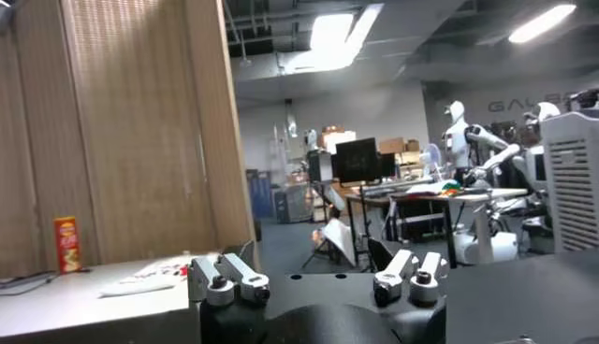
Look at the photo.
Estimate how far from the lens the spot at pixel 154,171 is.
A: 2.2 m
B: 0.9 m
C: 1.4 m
C
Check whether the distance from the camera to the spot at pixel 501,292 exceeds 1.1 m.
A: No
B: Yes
A
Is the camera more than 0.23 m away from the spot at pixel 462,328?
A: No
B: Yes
B
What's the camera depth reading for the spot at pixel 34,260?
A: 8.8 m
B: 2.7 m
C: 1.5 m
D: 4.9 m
C
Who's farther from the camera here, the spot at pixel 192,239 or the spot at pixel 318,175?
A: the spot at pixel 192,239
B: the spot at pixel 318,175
B
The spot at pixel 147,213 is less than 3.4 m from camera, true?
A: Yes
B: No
A
